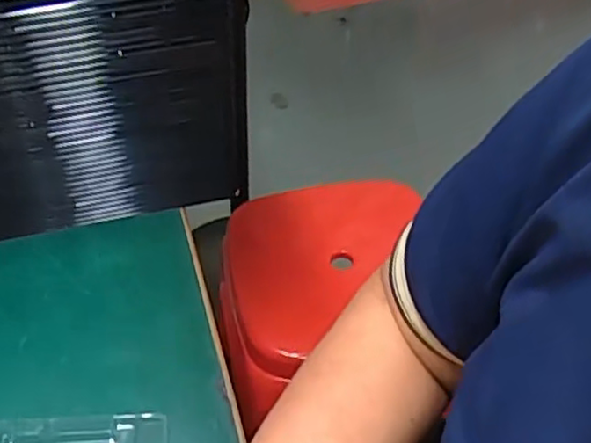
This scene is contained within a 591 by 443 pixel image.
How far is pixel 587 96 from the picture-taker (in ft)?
0.839

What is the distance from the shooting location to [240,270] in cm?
88.3

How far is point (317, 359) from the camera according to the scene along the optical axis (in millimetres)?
402

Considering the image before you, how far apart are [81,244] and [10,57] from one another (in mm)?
174

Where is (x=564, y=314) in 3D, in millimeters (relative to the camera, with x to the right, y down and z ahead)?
(94, 33, 251)

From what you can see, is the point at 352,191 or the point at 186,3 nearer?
the point at 186,3

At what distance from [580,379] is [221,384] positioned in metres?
0.291

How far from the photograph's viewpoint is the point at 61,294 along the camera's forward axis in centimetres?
53.0

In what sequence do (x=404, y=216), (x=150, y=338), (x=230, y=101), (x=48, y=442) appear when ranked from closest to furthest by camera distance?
1. (x=48, y=442)
2. (x=150, y=338)
3. (x=230, y=101)
4. (x=404, y=216)

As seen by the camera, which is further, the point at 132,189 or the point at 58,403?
the point at 132,189

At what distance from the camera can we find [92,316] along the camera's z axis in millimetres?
520

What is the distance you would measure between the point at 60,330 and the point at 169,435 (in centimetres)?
12.7

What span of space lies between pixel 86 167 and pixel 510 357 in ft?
1.301

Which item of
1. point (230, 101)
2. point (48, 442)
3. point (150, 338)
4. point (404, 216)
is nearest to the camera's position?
point (48, 442)

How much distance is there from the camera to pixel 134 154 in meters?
0.560

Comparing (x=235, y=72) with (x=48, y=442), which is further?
(x=235, y=72)

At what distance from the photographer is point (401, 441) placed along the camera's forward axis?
0.394 meters

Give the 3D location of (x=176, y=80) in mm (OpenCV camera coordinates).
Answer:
(-93, -108, 517)

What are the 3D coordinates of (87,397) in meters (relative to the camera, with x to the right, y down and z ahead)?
(-0.148, 0.125, 0.468)

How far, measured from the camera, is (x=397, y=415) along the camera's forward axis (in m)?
0.392

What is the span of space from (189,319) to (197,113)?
6.55 inches

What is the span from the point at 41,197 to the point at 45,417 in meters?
0.195

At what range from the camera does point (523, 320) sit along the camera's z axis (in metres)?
0.269
